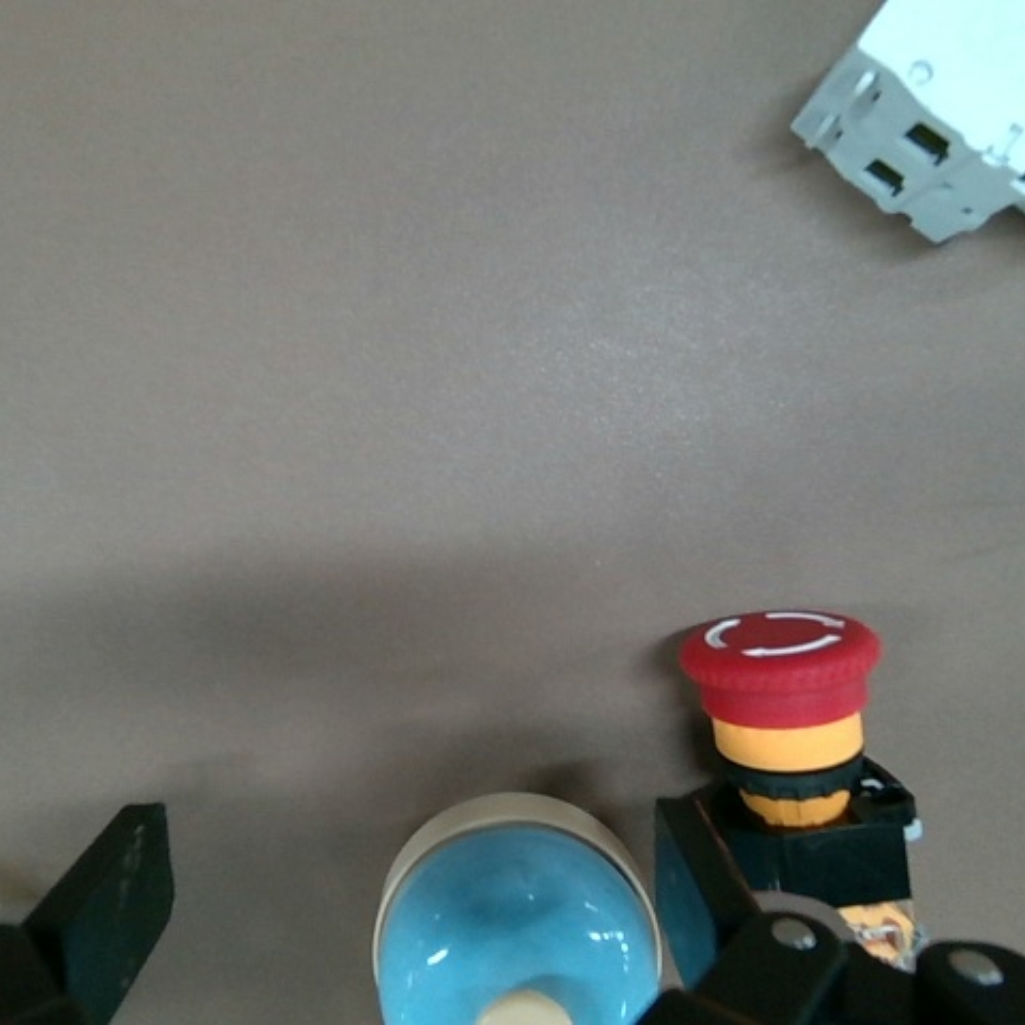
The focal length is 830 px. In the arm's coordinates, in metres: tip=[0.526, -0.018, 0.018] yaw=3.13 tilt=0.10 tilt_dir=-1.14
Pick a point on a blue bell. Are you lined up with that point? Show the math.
Blue bell: pixel (517, 910)
Going straight down, the gripper lands at: (422, 773)
Gap right in the image ≈ 0.020 m
Gap up in the image ≈ -0.016 m
Image right, in the arm's axes = (cos(yaw), sin(yaw)) = (cos(3.13), sin(3.13)) = (-1.000, 0.012)
Image up, in the arm's axes = (-sin(yaw), cos(yaw)) = (-0.012, -1.000)
Move = gap right * image right + gap up * image up = 0.020 * (-1.000, 0.012) + (-0.016) * (-0.012, -1.000) = (-0.020, 0.016) m
Goal = tip + move = (0.526, -0.018) + (-0.020, 0.016) = (0.506, -0.002) m
Length of the move = sqrt((-0.020)^2 + 0.016^2) = 0.026 m
Lined up (within 0.02 m)? 0.026 >= 0.02, so no
